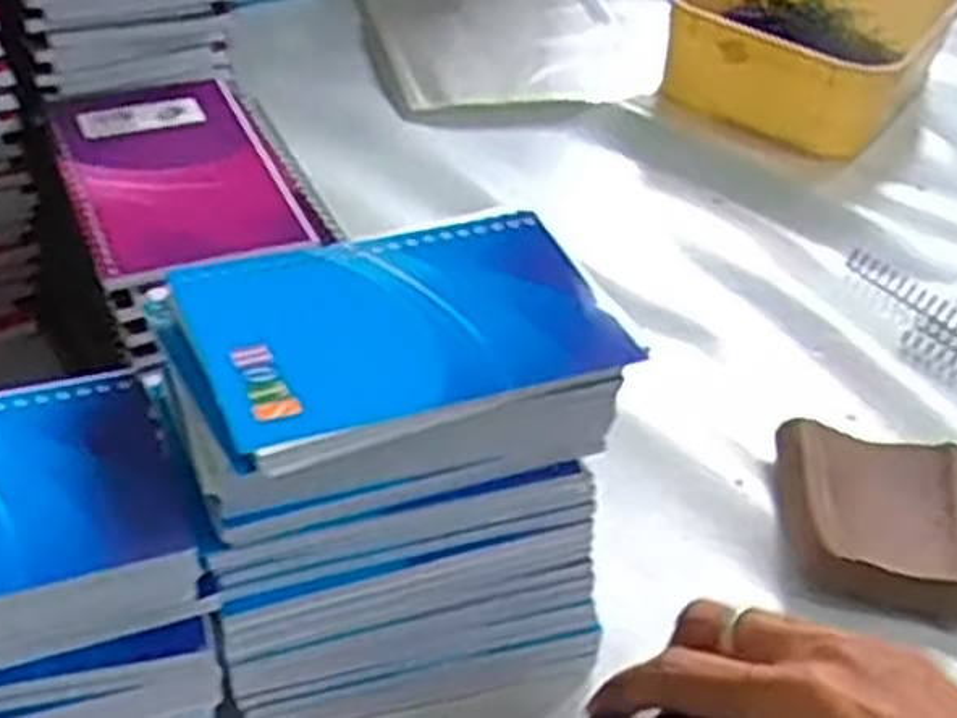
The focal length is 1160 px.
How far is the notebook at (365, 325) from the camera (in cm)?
35.9
